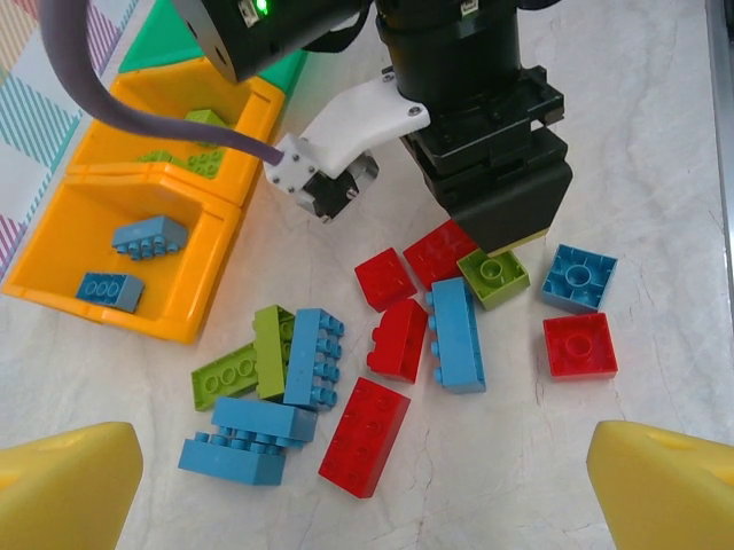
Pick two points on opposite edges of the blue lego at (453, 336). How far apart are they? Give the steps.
True size ~ 2.4 cm
Edge pixels: (437, 339), (477, 334)
Size in pixels = sqrt((477 - 437)**2 + (339 - 334)**2) = 40 px
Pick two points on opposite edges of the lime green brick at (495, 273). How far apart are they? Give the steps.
True size ~ 3.1 cm
Edge pixels: (472, 287), (517, 260)
Size in pixels = sqrt((517 - 472)**2 + (287 - 260)**2) = 52 px
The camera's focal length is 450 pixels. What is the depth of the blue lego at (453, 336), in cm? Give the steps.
Distance from the camera = focal length * true size / size in pixels = 450 * 2.4 / 40 = 27.0 cm
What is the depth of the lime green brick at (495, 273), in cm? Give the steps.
Distance from the camera = focal length * true size / size in pixels = 450 * 3.1 / 52 = 26.8 cm
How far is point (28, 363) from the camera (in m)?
0.457
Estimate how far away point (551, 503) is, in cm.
23.4
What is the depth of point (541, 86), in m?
0.189
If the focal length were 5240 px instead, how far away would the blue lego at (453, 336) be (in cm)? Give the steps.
Distance from the camera = focal length * true size / size in pixels = 5240 * 2.4 / 40 = 314.4 cm
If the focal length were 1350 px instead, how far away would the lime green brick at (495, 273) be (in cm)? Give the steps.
Distance from the camera = focal length * true size / size in pixels = 1350 * 3.1 / 52 = 80.5 cm
